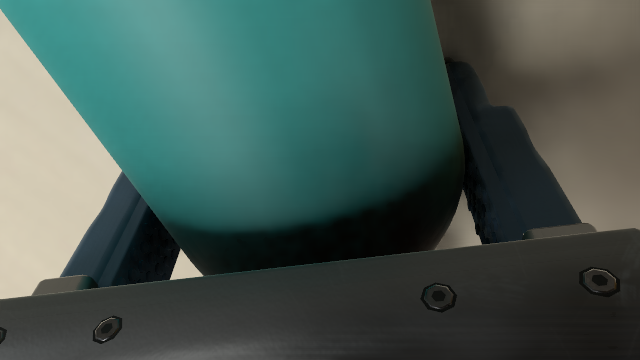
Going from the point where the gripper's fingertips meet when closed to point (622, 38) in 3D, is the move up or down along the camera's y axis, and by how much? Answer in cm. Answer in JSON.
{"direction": "up", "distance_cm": 1.9}

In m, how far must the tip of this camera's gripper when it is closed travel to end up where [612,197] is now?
0.114

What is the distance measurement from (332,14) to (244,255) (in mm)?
49

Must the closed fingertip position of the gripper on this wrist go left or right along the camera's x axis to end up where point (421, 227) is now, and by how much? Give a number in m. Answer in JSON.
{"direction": "right", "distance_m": 0.022}

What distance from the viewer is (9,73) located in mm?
160

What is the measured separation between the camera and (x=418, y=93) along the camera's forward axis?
84mm

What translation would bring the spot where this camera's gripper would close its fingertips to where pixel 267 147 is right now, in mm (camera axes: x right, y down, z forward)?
(-8, 18, -79)

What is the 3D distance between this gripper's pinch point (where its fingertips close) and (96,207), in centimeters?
11.0

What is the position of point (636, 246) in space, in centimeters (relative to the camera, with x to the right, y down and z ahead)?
(4.4, 0.9, 6.2)

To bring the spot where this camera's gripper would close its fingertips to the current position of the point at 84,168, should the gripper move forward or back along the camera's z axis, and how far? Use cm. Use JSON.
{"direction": "forward", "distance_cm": 2.9}

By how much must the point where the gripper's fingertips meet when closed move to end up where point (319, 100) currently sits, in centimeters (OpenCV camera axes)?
(0.1, 1.0, -8.1)

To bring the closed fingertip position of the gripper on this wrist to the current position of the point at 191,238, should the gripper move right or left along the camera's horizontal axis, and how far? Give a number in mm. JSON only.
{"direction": "left", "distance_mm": 26}

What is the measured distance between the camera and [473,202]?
107mm

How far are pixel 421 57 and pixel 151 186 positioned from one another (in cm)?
5.7

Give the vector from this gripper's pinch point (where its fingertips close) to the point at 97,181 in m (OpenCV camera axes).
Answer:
(-0.091, 0.024, 0.033)

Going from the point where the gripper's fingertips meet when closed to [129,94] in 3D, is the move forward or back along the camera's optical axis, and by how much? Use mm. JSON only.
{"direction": "back", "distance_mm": 82}

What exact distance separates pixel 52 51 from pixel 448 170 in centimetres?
7.7

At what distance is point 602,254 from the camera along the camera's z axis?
62 millimetres

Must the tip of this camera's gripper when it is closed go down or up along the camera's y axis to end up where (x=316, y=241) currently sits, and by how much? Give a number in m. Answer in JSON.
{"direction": "down", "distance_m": 0.035}

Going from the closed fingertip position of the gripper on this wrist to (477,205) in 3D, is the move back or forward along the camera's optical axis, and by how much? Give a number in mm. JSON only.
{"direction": "back", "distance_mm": 50}
